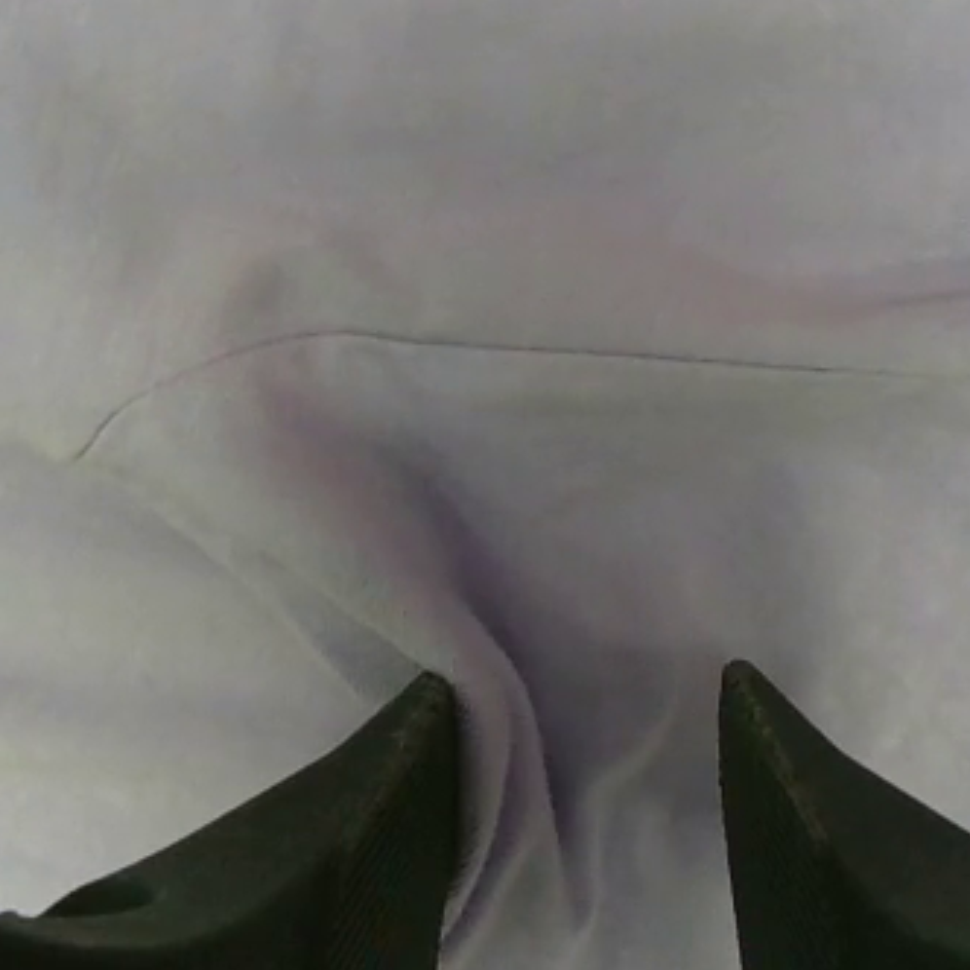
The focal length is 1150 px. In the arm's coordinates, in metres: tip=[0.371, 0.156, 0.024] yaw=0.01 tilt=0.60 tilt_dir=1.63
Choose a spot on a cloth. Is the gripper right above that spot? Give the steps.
Cloth: at (264, 273)
Going straight down, the gripper lands at: (591, 669)
Offset right in the image ≈ -0.041 m
Offset up in the image ≈ 0.052 m
Image right, in the arm's axes = (cos(yaw), sin(yaw)) = (cos(0.01), sin(0.01)) = (1.000, 0.010)
Image up, in the arm's axes = (-sin(yaw), cos(yaw)) = (-0.010, 1.000)
Move = offset right * image right + offset up * image up = -0.041 * (1.000, 0.010) + 0.052 * (-0.010, 1.000) = (-0.042, 0.052) m
Target = tip + move = (0.371, 0.156) + (-0.042, 0.052) = (0.329, 0.208) m
Length of the move = sqrt((-0.042)^2 + 0.052^2) = 0.067 m
Lined up (within 0.02 m)? 0.067 >= 0.02, so no
